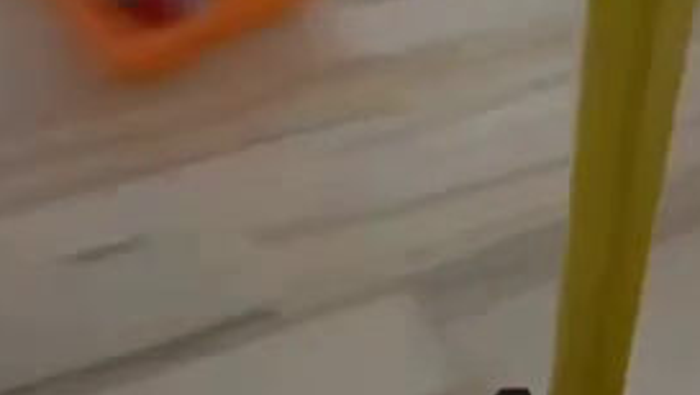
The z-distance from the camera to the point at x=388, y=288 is 13.1 in.
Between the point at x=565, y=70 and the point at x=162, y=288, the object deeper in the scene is the point at x=565, y=70.
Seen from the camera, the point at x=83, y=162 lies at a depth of 12.6 in.
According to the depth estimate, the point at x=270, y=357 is 12.3 in from the camera.
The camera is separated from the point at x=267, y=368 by 12.3 in.
